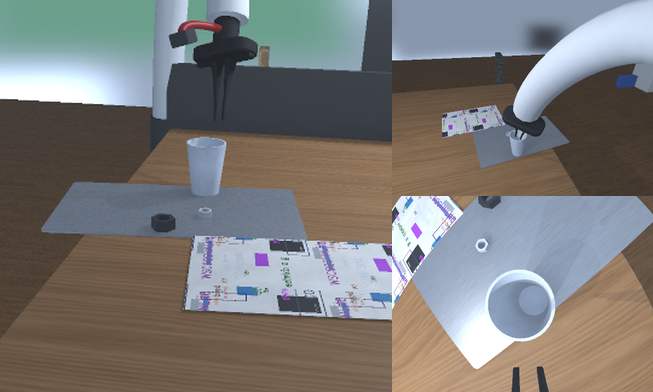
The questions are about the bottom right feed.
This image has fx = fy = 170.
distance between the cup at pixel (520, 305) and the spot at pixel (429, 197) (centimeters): 29.5
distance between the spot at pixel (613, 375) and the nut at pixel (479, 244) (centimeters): 29.4
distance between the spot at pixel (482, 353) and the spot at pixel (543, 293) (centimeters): 14.0
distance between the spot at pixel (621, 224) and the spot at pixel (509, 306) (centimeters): 20.4
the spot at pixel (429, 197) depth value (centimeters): 29.2
